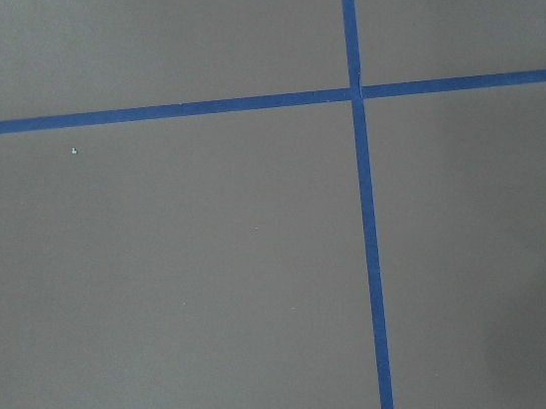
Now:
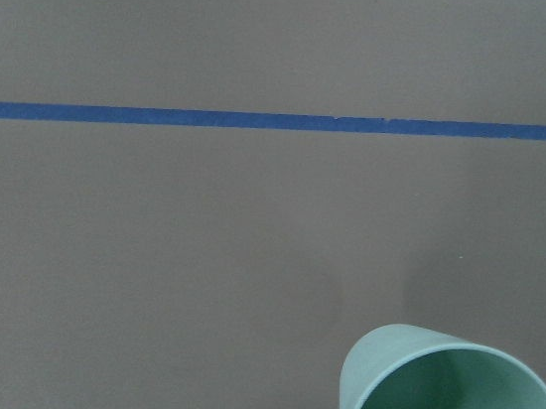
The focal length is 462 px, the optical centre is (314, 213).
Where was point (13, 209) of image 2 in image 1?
[420, 162]
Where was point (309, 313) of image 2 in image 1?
out of view
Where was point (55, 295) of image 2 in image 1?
[458, 221]
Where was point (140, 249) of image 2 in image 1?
[515, 180]
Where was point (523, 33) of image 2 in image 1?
out of view
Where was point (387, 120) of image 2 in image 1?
out of view
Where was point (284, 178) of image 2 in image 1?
out of view
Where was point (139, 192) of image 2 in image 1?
[509, 137]
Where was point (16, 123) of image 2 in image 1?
[413, 97]
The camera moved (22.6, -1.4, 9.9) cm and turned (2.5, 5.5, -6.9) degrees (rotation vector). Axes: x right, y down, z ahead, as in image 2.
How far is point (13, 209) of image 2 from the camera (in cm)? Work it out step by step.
Same point in image 1: (420, 162)
Lens distortion: small
Corrected for the turn = (420, 162) rotated by (-2.5, -5.5, 6.9) degrees = (378, 193)
Disparity in x = 378 - 13 = 365 px
Pixels from centre = 378 - 314 = 64 px
Depth = (focal length * move right - pixels from centre * move ahead) / disparity = (462 * 22.6 - 64 * 9.9) / 365 = (10441.2 - 633.6) / 365 = 9807.6 / 365 = 26.9 cm
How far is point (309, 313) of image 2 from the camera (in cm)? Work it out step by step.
Same point in image 1: out of view, so can't triangulate
Depth ~ 28.4 cm
